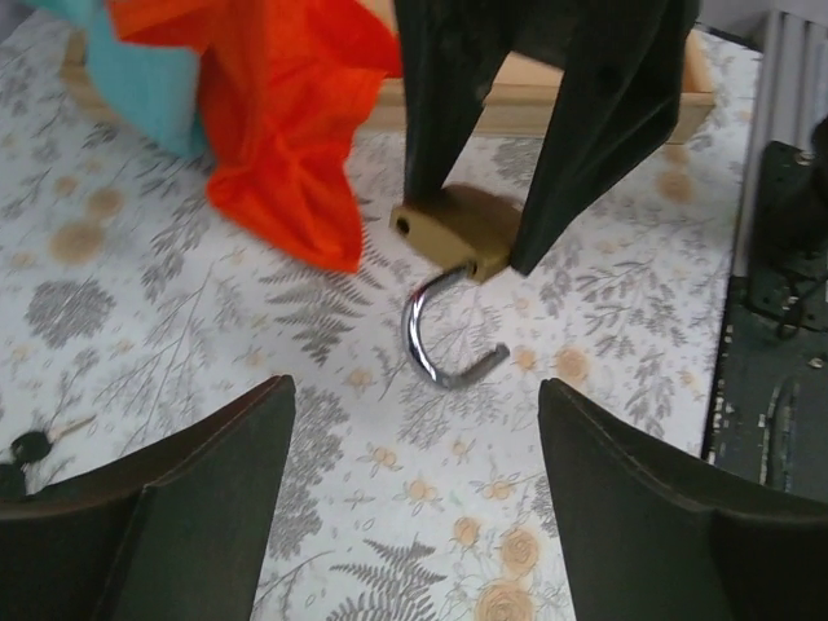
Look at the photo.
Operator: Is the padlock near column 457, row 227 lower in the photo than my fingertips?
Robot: no
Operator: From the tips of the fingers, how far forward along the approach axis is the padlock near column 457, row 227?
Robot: 75mm
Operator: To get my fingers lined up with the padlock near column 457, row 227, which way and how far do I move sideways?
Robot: 14mm to the right
